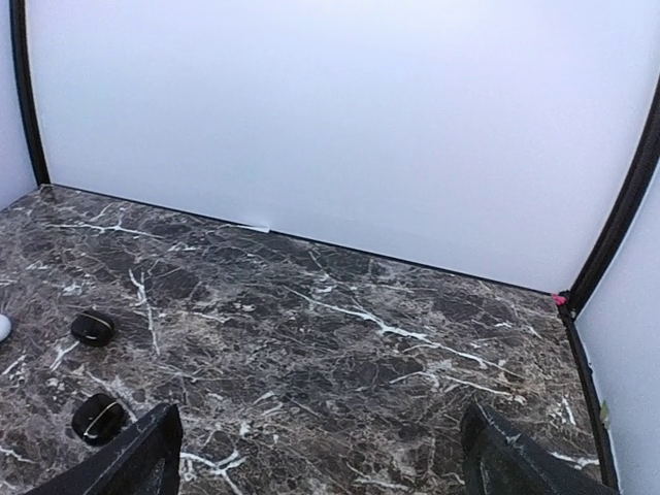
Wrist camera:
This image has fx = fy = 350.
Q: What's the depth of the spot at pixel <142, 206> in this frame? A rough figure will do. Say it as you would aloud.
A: Sixty-one centimetres.
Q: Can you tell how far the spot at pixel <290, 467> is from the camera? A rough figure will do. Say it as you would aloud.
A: Twenty-seven centimetres.
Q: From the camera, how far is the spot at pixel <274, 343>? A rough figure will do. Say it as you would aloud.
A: Thirty-nine centimetres.
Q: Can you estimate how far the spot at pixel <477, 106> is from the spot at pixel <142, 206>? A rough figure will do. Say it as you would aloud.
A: Fifty-nine centimetres.
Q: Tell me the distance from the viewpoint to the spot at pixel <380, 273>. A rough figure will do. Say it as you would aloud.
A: Fifty-one centimetres.
